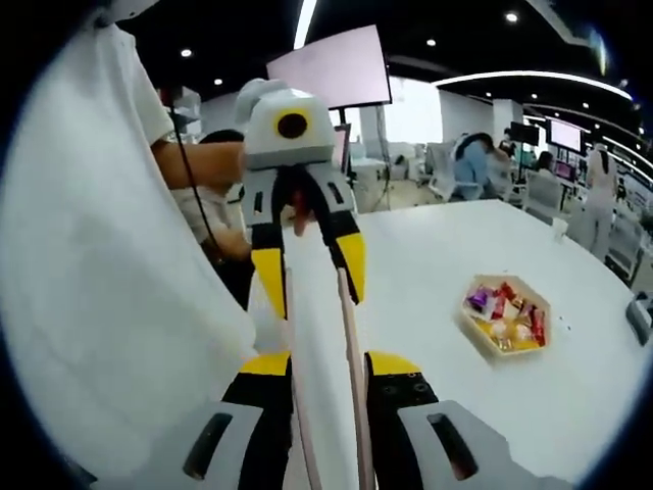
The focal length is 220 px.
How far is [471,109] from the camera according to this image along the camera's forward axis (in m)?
3.902

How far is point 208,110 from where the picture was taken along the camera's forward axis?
10.338ft

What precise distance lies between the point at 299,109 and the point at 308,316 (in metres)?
0.325

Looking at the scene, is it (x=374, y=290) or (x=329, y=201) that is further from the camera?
(x=374, y=290)

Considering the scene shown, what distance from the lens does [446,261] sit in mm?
468

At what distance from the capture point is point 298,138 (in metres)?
0.152

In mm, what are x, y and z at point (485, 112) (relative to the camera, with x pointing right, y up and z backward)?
(4322, 3893, -3883)

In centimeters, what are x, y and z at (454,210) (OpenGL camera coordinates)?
(50.5, 16.9, -76.1)

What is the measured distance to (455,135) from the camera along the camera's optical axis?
4.277m

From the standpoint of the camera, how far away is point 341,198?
0.561 feet

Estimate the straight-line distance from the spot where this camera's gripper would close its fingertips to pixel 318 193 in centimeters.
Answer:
11.9

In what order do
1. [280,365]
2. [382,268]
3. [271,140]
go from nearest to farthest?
[280,365] < [271,140] < [382,268]

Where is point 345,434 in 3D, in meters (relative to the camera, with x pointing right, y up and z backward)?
(0.018, -0.214, -0.187)

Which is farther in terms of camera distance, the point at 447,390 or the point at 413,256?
the point at 413,256

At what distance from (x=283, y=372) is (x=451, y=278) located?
43.6 cm

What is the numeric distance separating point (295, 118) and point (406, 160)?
504.8 centimetres

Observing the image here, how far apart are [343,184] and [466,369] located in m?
0.298

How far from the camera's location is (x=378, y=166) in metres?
2.112

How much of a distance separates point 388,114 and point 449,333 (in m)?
5.162

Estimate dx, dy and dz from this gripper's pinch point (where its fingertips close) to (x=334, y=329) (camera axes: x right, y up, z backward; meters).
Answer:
(-0.004, -0.071, -0.213)

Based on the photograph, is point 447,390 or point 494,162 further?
point 494,162

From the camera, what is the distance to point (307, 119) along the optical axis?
0.140 meters

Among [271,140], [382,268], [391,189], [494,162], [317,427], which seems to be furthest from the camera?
[391,189]

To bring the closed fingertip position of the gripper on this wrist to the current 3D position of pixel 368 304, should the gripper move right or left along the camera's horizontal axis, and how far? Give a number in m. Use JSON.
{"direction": "right", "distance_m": 0.060}

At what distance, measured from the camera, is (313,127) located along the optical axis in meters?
0.147

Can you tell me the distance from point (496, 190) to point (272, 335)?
8.089 ft

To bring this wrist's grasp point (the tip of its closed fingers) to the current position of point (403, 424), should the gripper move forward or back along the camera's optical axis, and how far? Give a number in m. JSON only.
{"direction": "back", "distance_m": 0.082}
